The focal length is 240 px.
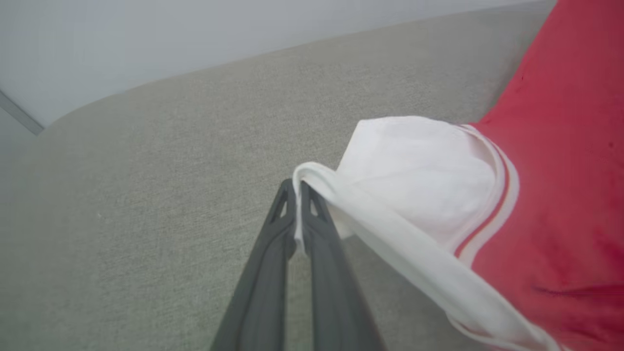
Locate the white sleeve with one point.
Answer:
[414,175]

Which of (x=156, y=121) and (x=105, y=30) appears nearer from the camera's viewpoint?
(x=156, y=121)

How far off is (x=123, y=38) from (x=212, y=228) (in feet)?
1.681

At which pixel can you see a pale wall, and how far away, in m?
(146, 38), 0.465 m

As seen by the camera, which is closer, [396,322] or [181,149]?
[396,322]

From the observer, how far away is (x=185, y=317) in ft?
0.459

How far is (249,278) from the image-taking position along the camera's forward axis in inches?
2.44

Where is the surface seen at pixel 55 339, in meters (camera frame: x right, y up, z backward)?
(-0.166, -0.111, -0.140)

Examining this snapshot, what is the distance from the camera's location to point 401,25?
0.362 meters

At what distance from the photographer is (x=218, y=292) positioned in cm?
14.6

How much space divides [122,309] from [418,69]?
340 millimetres

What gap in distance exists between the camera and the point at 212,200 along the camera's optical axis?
0.615 feet

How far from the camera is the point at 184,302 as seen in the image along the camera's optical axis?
0.145 m

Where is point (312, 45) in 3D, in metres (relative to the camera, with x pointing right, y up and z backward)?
(0.001, 0.183, -0.353)

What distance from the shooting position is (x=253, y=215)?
0.175m

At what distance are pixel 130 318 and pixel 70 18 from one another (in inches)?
22.28

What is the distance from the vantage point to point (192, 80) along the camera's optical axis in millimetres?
337

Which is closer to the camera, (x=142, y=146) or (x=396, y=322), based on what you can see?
(x=396, y=322)

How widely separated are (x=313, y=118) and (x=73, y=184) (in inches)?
9.75
